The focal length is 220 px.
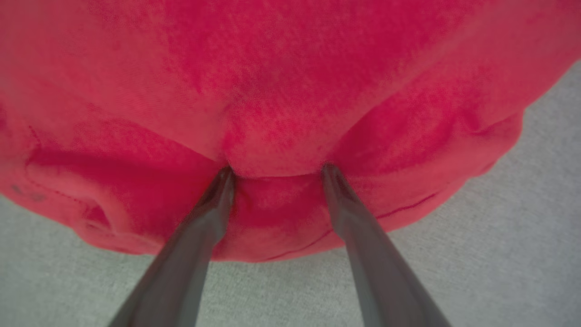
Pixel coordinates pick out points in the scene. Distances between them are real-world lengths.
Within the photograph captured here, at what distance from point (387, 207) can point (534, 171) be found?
86 mm

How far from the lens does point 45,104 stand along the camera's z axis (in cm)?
8.7

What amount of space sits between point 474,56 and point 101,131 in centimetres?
15.8

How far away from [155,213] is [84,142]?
4.4 cm

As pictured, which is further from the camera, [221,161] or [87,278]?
[87,278]

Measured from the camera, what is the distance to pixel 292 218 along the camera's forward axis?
101 mm

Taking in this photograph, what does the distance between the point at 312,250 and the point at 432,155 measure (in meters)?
0.069

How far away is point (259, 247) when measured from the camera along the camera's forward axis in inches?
4.03

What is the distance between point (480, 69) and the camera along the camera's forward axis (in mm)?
87

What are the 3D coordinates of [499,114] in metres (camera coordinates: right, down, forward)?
(0.089, -0.018, 0.091)

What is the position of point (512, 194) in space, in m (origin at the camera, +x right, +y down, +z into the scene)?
(0.119, 0.019, 0.113)

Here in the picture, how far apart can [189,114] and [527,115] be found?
16.0 cm

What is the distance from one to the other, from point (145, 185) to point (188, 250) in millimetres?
50

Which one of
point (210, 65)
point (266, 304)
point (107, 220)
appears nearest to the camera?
point (210, 65)

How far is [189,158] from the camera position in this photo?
0.328 ft

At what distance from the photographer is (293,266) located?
117 mm

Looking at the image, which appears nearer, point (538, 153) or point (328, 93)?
point (328, 93)

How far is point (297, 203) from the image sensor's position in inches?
4.02

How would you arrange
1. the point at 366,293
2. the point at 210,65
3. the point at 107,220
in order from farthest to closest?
1. the point at 107,220
2. the point at 210,65
3. the point at 366,293

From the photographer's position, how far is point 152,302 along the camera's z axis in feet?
0.173

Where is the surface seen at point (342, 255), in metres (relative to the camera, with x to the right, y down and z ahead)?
(0.027, 0.051, 0.116)

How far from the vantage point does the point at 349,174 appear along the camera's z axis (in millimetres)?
98
